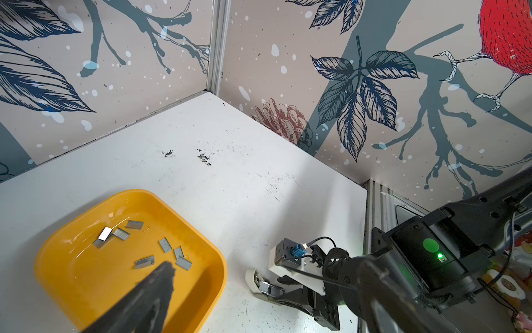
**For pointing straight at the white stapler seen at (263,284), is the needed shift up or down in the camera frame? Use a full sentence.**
To point right at the white stapler seen at (263,284), the image-frame shift for the gripper is down.

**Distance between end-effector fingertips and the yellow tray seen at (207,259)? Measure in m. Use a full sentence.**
The gap between the jaw tips and the yellow tray seen at (207,259) is about 0.299 m.

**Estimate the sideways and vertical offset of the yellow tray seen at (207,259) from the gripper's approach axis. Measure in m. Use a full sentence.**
The gripper should go 0.104 m to the left and 0.219 m down.

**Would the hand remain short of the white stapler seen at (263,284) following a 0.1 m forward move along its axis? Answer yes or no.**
yes

